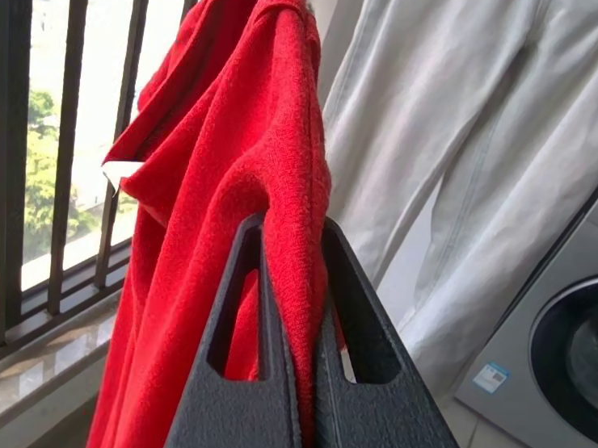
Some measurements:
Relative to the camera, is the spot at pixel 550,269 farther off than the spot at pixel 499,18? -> yes
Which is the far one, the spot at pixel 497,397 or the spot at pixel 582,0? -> the spot at pixel 497,397
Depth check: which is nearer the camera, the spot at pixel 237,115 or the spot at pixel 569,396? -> the spot at pixel 237,115
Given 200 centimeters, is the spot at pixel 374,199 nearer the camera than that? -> yes
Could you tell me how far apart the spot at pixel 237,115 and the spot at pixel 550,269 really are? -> 139.9 centimeters
